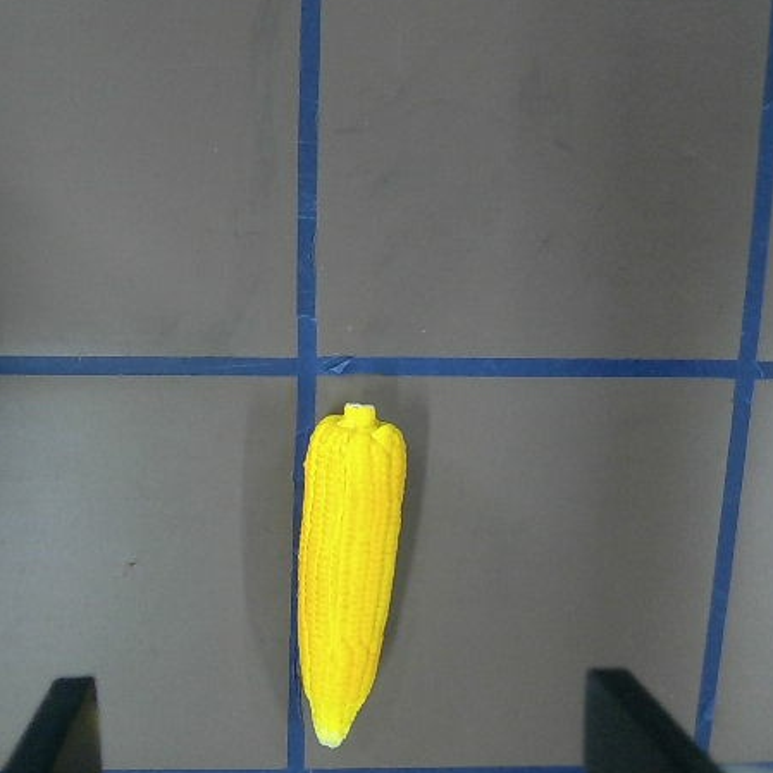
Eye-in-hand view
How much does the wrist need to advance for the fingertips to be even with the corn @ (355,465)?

Approx. 22.3 cm.

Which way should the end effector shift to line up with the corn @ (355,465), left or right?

Right.

